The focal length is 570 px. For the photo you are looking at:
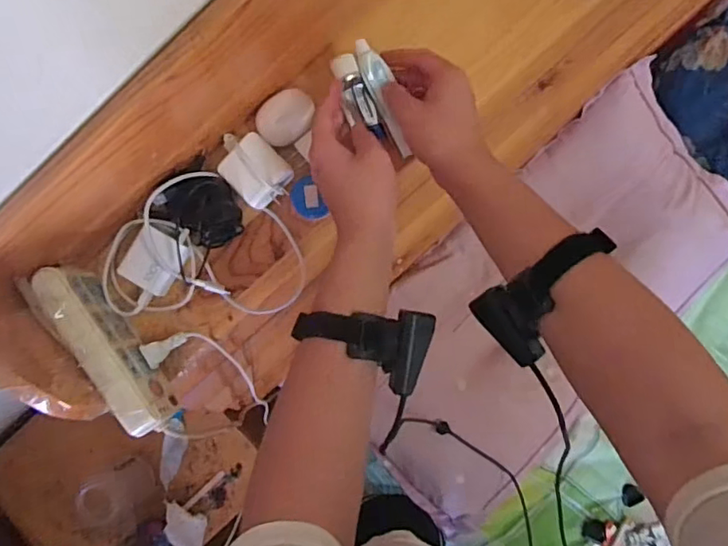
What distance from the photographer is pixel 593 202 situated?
87.9 centimetres

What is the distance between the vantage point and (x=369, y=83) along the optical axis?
0.537 meters

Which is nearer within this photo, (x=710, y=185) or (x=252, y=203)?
(x=252, y=203)

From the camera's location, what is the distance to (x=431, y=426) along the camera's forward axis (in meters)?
0.892

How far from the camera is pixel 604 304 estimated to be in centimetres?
38.9

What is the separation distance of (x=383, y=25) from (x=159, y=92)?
0.257 meters

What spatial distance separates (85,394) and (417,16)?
47.4 centimetres

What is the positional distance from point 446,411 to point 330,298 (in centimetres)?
51.4

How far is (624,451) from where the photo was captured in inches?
14.78

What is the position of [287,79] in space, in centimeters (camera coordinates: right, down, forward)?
(-7.7, -19.3, 56.6)

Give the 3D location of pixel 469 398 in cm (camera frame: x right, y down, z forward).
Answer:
(16.6, 19.8, 89.3)

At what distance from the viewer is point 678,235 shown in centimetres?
90.1

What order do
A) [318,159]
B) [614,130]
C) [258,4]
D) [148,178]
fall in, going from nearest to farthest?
[258,4] → [318,159] → [148,178] → [614,130]

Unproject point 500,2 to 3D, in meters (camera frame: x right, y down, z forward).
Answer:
(0.137, -0.270, 0.566)

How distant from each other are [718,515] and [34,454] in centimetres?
103.3

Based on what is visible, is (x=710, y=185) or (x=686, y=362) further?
(x=710, y=185)

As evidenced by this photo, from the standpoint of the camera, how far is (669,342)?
0.370 meters

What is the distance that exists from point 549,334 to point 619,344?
5.1cm

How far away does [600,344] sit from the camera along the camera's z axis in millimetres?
382

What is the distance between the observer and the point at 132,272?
551mm

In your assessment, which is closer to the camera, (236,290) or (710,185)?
(236,290)

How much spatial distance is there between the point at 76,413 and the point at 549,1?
0.587 meters

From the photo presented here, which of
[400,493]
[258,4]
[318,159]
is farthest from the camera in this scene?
[400,493]
